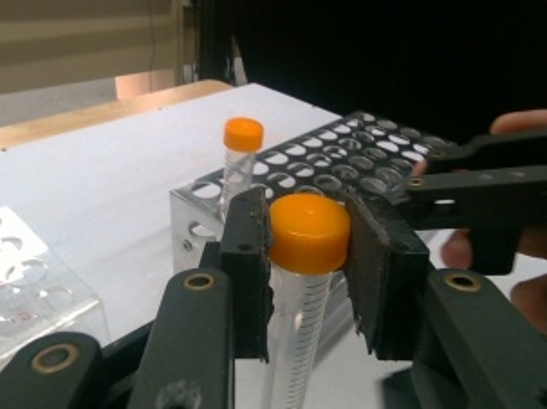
Distance of the orange cap located at (242, 139) from the lens?

~8.0 in.

Planning a pinch grasp on the orange cap located at (242, 139): how wide is it?

~0.8 in.

If you stretched a string from the test tube located at (304, 254) straight to the orange cap located at (242, 139), how long would it be?

~4.9 in.

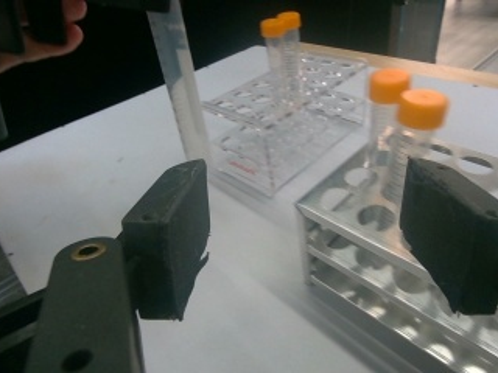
Distance of the orange cap located at (425, 103) from the lens?

~5.7 in.

If you stretched a string from the orange cap located at (425, 103) straight to the perforated metal rack located at (363, 266), how long would it be?

~3.6 in.

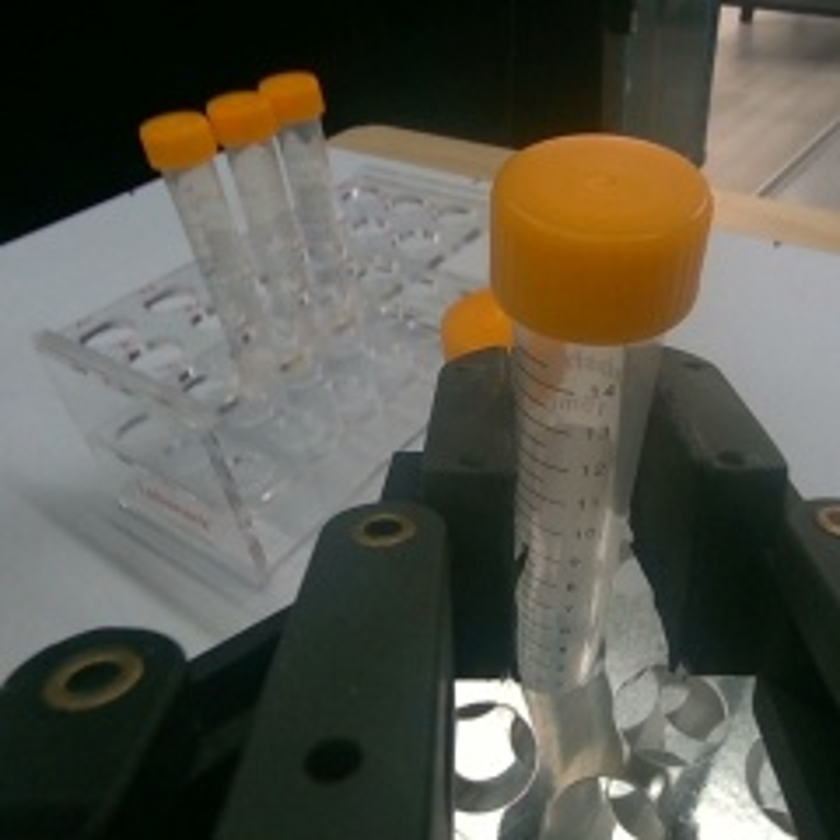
Distance of the orange cap located at (603, 201) from the lens?

~2.4 in.

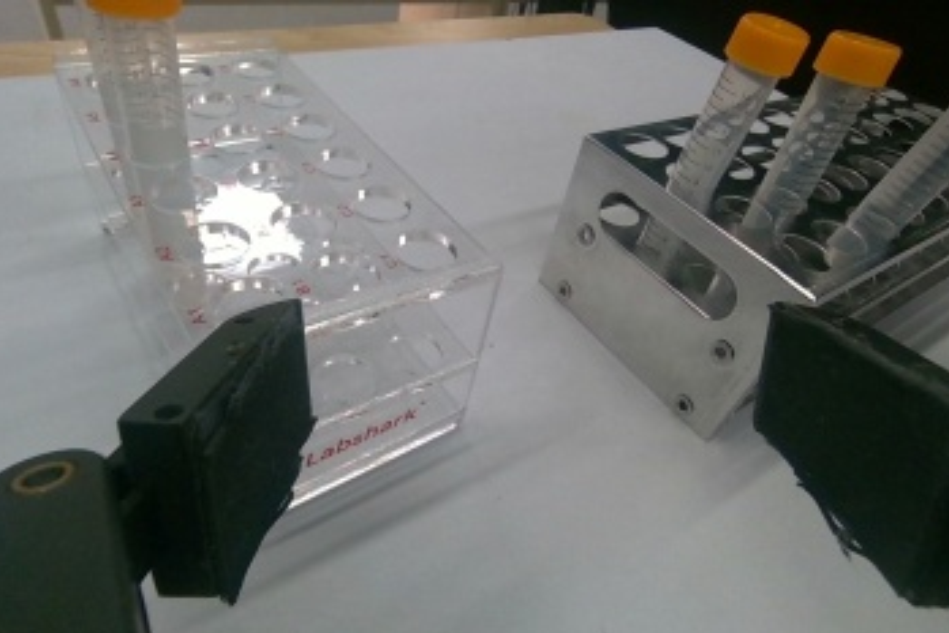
Distance of the orange cap located at (860, 58) from the lens?

~6.8 in.

